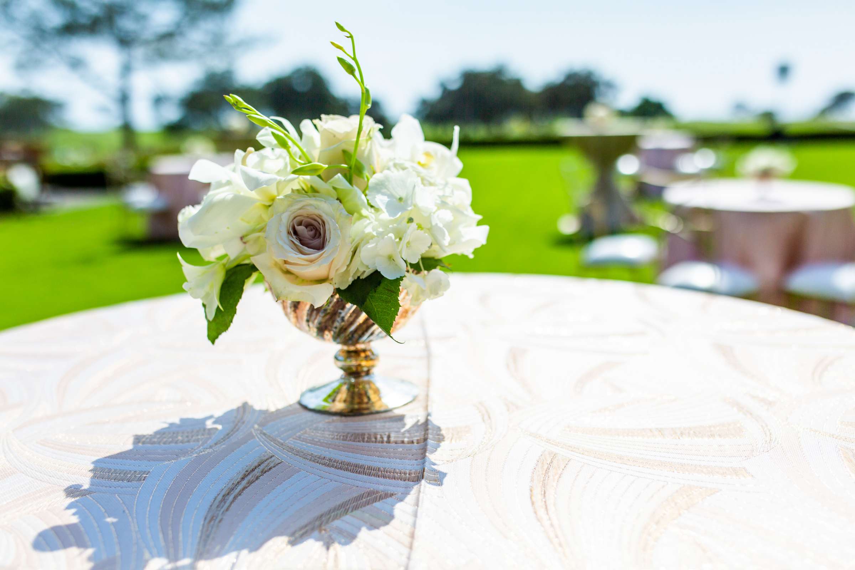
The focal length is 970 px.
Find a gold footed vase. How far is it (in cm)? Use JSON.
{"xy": [351, 357], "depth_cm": 92.0}
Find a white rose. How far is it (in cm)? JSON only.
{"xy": [305, 247], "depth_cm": 76.1}
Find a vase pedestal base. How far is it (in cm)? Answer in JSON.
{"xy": [359, 395], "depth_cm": 90.8}
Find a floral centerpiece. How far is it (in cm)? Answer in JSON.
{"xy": [329, 214], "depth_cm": 76.1}
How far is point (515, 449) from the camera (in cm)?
80.7
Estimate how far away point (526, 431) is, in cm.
83.7
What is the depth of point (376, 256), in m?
0.768
